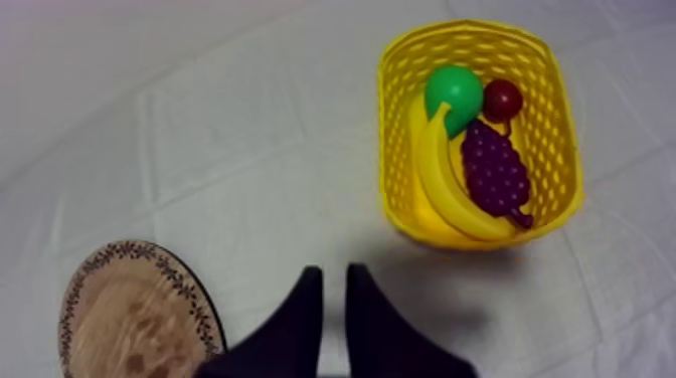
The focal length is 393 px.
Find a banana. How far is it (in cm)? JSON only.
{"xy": [443, 175], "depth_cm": 38.4}
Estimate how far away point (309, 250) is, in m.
0.421
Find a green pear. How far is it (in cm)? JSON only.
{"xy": [455, 94], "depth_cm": 38.7}
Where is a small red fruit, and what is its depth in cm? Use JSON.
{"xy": [502, 100], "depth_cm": 39.2}
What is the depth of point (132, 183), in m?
0.490
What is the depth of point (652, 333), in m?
0.322
